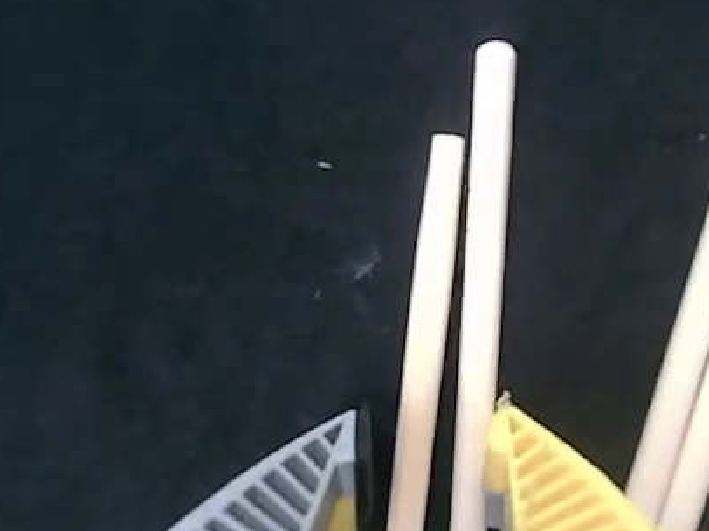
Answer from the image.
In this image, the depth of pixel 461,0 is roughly 121 mm.
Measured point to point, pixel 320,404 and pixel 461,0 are 67 mm apart.
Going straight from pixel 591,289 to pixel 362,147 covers 42 mm.
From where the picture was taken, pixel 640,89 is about 119 mm away.
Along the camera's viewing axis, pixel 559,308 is 124 mm out.
